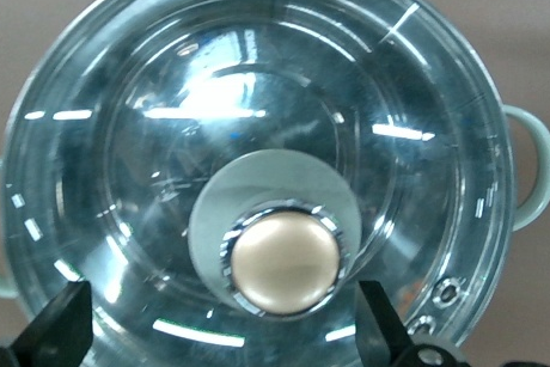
The image puts the smooth tan knob at a depth of 15.8cm.
In reality, the smooth tan knob is 3.6cm wide.
From the viewpoint of this photo, the pot is 20.4cm away.
